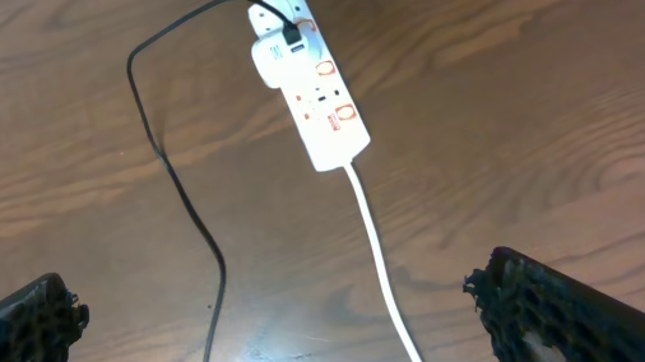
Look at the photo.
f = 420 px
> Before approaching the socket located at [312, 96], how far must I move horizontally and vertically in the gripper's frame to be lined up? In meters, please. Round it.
Aligning the claw with the socket located at [312, 96] in gripper coordinates takes 0.05 metres to the right and 0.06 metres down.
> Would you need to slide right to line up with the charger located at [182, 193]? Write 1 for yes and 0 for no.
0
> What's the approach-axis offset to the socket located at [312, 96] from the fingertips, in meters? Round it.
Looks like 0.35 metres.
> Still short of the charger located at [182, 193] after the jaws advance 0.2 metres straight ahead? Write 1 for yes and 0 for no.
1
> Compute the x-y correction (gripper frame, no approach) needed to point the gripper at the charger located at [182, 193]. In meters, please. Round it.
It's 0.09 metres to the left and 0.17 metres down in the gripper's frame.
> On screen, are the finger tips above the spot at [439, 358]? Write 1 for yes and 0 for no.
1.
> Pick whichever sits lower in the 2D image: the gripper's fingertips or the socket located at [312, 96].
The gripper's fingertips are lower in the 2D image.
